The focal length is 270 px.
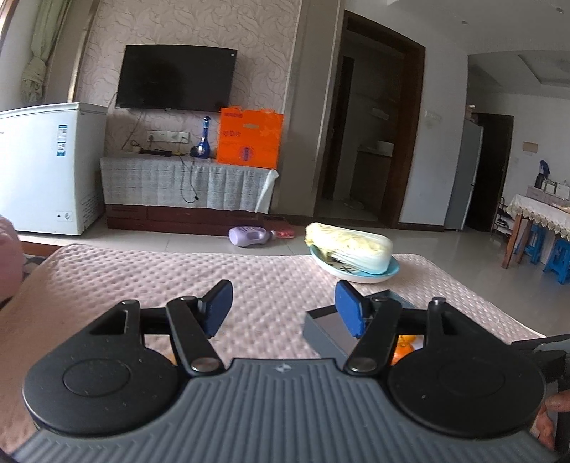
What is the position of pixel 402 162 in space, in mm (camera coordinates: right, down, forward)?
(1251, -646, 2576)

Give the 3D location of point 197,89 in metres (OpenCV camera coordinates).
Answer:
(-0.660, -1.012, 1.760)

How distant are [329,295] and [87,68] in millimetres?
2455

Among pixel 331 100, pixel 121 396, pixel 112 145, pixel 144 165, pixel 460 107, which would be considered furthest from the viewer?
pixel 460 107

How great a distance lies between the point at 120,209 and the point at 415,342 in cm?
185.2

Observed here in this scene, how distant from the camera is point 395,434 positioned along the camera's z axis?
36 millimetres

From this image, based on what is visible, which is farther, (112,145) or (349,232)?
(112,145)

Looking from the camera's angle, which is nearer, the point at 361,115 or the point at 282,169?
the point at 282,169

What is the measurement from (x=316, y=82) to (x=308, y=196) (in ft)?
3.31

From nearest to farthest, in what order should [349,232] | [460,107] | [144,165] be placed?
[349,232] < [144,165] < [460,107]

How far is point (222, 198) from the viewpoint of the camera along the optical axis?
68.54 inches

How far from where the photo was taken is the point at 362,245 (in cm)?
53.3

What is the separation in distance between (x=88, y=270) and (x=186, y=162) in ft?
4.44

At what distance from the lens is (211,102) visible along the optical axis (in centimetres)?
182.2

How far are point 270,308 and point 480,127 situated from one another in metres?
3.72

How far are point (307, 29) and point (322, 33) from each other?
0.470 feet

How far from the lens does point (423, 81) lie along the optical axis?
223.0 cm

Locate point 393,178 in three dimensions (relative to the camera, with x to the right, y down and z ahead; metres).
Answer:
(1.199, -0.491, 2.737)

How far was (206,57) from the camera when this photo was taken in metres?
1.68

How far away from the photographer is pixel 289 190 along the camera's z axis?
7.407ft

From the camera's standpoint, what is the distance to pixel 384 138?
357.5 cm

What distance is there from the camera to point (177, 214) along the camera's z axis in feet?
5.55

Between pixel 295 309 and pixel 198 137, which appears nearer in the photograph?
pixel 295 309
